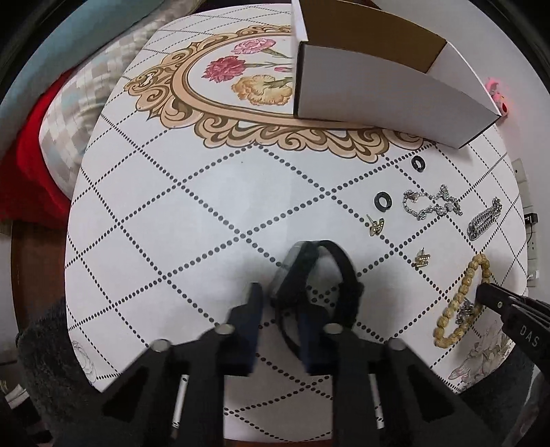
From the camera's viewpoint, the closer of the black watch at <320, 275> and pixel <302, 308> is pixel <302, 308>.
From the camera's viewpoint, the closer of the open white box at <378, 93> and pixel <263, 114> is the open white box at <378, 93>.
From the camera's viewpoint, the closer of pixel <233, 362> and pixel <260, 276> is pixel <233, 362>.
